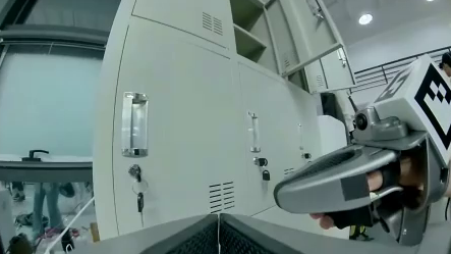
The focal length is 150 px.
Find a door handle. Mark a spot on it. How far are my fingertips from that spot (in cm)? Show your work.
Where the fingertips would meet: pixel (228, 210), depth ≈ 11.0 cm
Door handle: pixel (133, 122), depth ≈ 23.9 cm
Forward = object depth - fingertip depth = 23.9 - 11.0 = 12.9 cm
Right of the fingertips ≈ -14.9 cm
Down from the fingertips ≈ -8.1 cm
Straight-line distance = sqrt(forward^2 + right^2 + down^2) = sqrt(12.9^2 + (-14.9)^2 + (-8.1)^2) = 21.3 cm
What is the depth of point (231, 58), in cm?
40.0
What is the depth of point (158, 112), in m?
0.267
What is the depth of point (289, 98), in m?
0.574
